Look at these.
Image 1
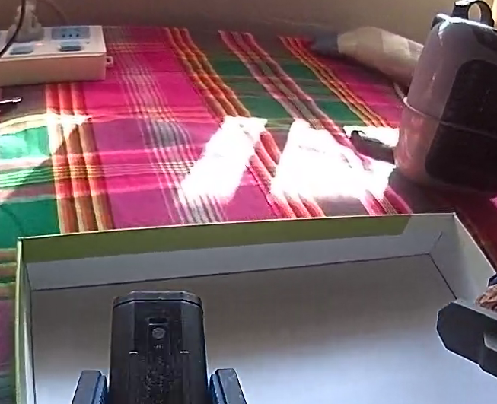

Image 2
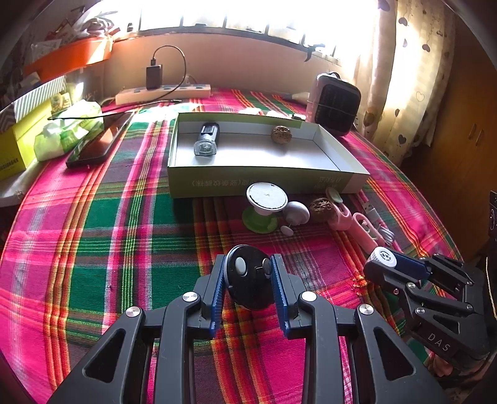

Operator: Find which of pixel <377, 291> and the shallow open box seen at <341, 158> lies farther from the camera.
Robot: The shallow open box seen at <341, 158>.
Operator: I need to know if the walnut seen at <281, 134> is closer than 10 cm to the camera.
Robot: No.
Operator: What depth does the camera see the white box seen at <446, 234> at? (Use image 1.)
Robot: 27.2 cm.
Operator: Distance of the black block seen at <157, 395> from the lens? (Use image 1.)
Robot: 10.1 cm.
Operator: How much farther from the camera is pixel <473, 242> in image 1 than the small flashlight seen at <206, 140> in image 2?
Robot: 4.0 cm.
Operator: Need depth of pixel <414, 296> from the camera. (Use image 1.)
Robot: 25.6 cm.
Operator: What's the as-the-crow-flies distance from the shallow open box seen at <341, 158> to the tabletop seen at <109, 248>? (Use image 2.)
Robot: 31.3 cm.
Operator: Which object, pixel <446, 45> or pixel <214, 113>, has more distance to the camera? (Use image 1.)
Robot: Pixel <214, 113>.
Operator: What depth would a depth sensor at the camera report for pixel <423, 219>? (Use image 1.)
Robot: 26.1 cm.
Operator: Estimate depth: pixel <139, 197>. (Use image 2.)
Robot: 16.8 cm.
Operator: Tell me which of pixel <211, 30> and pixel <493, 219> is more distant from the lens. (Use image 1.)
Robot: Pixel <211, 30>.
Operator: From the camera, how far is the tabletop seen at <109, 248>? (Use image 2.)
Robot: 12.6 cm.
